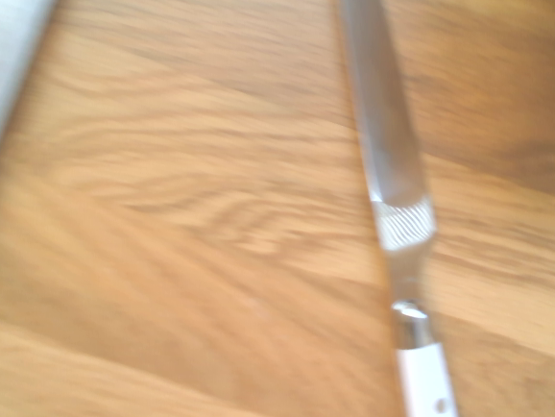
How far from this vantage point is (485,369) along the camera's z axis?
0.212 metres

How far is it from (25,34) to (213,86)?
0.223 feet

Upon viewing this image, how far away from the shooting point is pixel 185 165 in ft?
0.696

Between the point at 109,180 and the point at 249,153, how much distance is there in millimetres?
52

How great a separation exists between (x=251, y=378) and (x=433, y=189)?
0.095 m

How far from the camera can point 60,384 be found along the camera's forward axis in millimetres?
217

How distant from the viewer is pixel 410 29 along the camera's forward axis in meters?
0.207

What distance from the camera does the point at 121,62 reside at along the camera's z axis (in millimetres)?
210

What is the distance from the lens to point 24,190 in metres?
0.214

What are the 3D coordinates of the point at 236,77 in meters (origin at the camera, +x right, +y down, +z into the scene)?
(-0.015, -0.047, 0.209)

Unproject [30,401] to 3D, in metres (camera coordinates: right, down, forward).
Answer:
(-0.091, 0.071, 0.217)

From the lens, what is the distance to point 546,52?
0.207 metres

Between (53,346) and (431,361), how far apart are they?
0.450ft

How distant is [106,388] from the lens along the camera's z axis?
0.216 metres

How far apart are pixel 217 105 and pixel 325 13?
50mm

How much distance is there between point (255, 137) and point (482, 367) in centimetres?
11.6

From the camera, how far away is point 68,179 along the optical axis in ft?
0.699

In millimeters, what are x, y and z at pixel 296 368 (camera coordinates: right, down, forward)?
(7, 58, 215)
